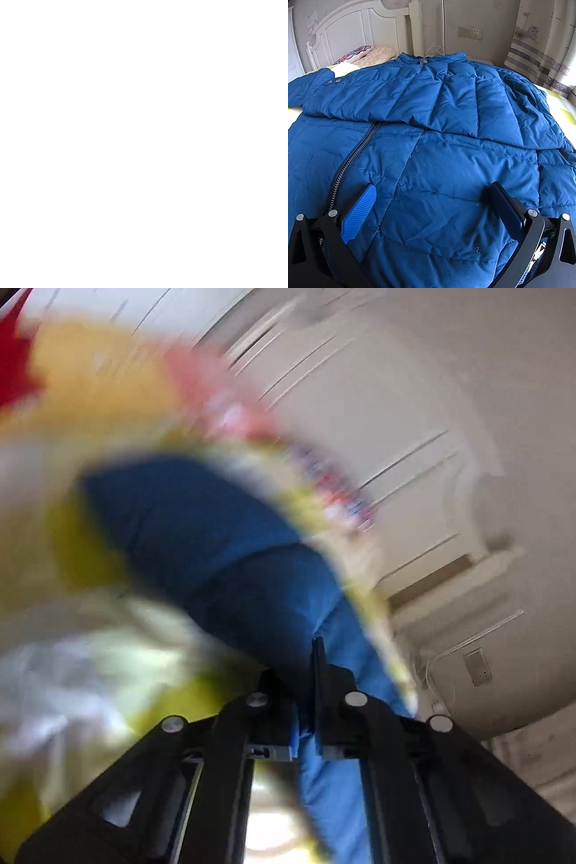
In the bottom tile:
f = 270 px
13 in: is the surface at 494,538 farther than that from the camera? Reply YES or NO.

YES

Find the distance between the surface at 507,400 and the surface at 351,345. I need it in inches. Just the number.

25.4

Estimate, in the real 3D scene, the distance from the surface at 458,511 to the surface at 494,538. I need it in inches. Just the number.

6.5

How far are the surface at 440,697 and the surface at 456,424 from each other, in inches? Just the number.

39.3

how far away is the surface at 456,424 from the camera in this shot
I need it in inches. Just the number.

27.7

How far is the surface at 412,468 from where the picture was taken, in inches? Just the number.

32.1

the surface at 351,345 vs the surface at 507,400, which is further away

surface at 351,345

